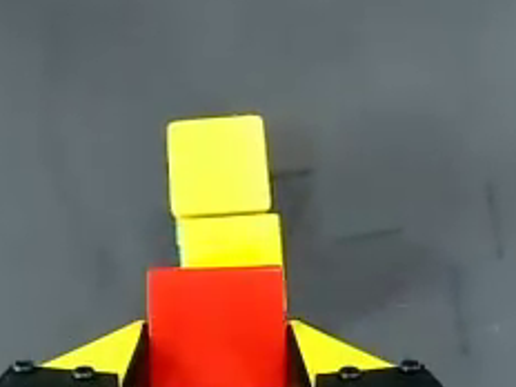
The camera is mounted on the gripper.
From the viewpoint of this photo, the yellow cube at (216,163) is 142 mm away.
Edge to edge, the yellow cube at (216,163) spans 30 mm.
